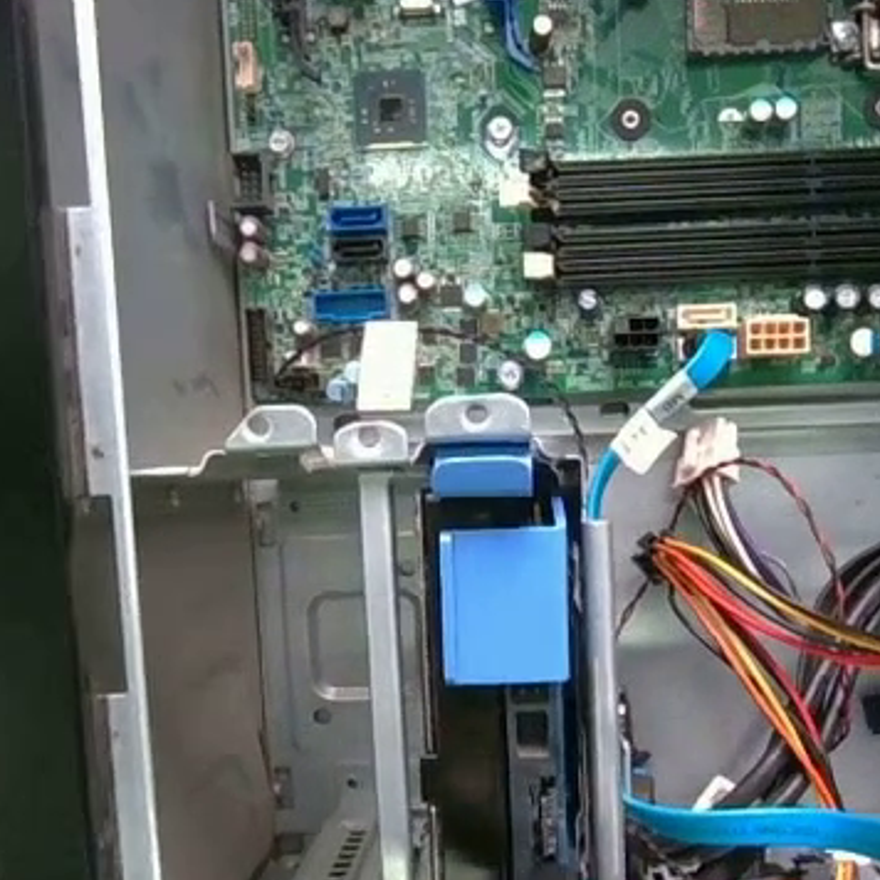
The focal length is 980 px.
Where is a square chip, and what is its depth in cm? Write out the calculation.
Location: (391, 97)
Edges: (390, 70), (390, 147)
Size in the image = 147 − 70 = 77 px
Real size ≈ 2.2 cm
Distance = focal length × real size / size in the image = 980 × 2.2 / 77 = 28.0 cm
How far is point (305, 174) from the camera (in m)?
0.29
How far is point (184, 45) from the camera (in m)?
0.26
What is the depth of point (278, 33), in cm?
29.1
